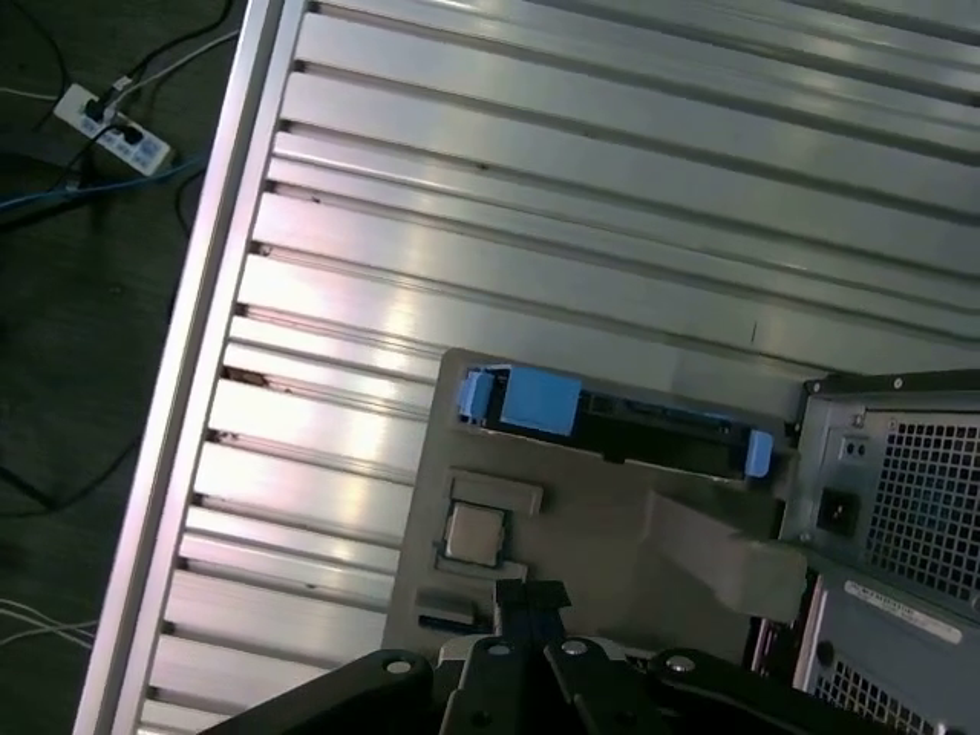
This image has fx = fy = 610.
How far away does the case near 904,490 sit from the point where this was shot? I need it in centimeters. Close to 29.6 centimeters.
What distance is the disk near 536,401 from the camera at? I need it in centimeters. The disk near 536,401 sits about 21.9 centimeters away.
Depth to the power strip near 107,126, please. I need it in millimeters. Maybe 1176 millimeters.
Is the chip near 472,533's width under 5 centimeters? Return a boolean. true
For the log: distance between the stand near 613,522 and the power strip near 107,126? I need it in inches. The distance is about 50.6 inches.
